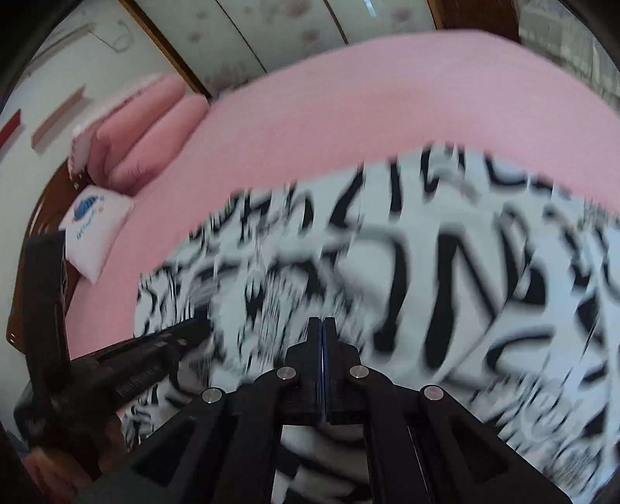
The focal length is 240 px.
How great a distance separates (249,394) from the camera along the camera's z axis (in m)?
0.07

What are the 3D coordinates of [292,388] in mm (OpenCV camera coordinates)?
(-8, 44, 77)

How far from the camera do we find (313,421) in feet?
0.22

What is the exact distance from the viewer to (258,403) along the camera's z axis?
66 mm

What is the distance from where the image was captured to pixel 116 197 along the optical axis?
756mm

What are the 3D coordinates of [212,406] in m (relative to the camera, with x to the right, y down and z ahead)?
(-0.033, 0.045, 0.062)

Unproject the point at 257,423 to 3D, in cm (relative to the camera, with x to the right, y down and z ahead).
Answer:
(-1.7, 4.6, 5.7)

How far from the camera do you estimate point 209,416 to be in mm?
57

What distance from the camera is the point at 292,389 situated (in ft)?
0.25

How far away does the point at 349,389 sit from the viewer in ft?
0.25

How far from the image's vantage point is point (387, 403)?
0.06 meters

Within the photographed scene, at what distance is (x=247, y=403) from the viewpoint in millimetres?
66
